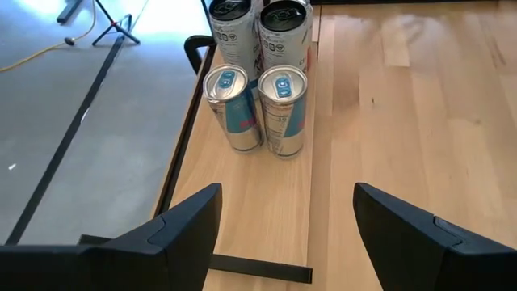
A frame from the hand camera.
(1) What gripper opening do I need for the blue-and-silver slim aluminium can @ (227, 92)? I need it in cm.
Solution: 4.8
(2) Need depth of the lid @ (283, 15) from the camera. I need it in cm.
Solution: 30.2
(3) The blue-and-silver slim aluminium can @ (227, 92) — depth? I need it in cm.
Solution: 28.7
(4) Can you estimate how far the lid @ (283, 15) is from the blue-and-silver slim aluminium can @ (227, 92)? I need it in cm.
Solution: 11.3
